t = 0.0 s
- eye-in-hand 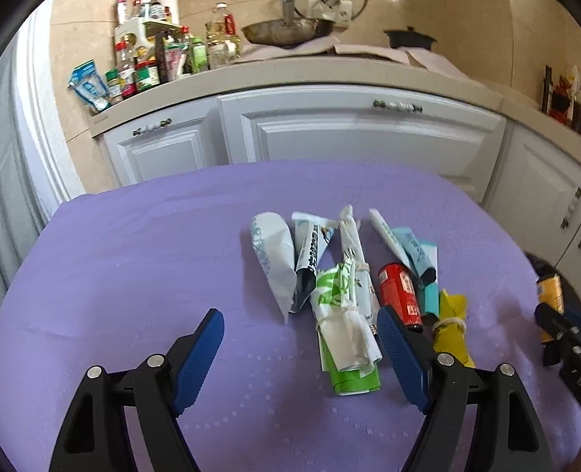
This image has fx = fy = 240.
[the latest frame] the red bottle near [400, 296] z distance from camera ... 14.2 centimetres
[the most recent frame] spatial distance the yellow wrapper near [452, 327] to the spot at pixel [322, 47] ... 63.2 centimetres
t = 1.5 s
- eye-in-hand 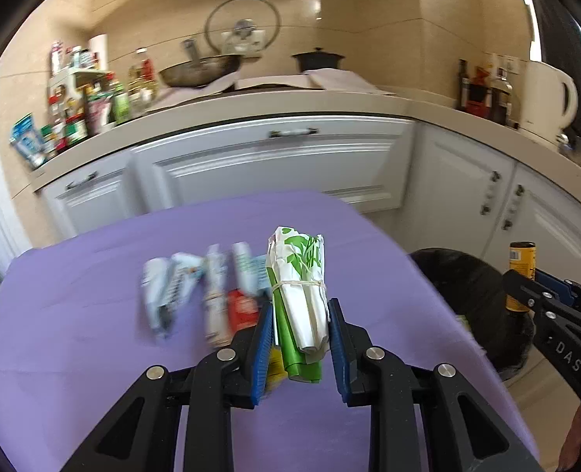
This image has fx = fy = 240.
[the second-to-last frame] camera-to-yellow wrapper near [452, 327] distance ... 11.7 centimetres
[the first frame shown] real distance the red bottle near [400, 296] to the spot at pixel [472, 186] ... 68.8 centimetres
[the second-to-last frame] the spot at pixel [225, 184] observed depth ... 31.8 centimetres
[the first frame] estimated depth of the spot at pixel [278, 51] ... 53.2 centimetres
